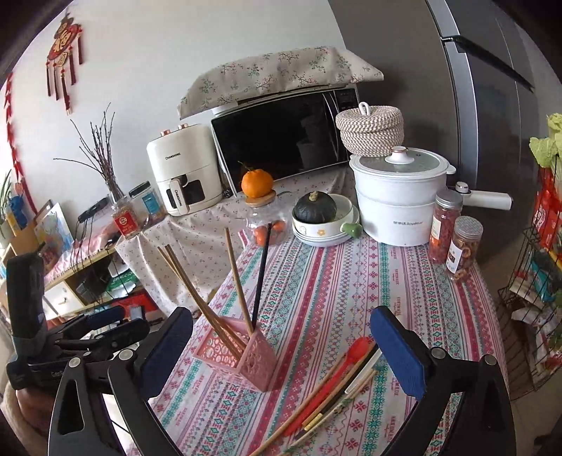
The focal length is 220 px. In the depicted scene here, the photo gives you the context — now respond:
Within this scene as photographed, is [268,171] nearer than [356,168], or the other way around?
[356,168]

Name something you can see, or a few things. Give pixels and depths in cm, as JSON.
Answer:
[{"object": "white pot", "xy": [400, 199], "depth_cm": 35.6}, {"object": "pink lattice utensil holder", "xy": [246, 355], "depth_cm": 22.8}, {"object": "red spoon", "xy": [336, 379], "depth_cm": 25.6}, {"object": "green squash", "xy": [316, 214], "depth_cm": 47.6}]

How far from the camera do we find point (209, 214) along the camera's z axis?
0.686 m

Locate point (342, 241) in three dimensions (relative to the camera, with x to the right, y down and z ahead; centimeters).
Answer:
(13.9, -1.3, 48.8)

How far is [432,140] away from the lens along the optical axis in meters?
0.484

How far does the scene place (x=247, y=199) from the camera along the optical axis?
544 millimetres

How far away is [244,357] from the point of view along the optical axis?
227 millimetres

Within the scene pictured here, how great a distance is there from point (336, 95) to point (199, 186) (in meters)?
0.511

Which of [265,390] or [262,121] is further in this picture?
[262,121]

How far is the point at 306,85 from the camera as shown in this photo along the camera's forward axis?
1.535ft

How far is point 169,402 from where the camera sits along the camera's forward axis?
0.263 meters

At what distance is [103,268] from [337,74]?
118.1cm

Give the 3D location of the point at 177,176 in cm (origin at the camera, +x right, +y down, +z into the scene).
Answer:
(-33.1, -22.2, 60.4)

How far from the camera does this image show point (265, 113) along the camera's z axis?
1.679 feet

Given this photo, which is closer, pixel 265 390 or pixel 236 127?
pixel 265 390

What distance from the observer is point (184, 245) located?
0.717 meters

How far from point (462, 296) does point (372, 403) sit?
250 mm

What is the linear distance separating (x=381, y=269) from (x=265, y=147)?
44.5cm
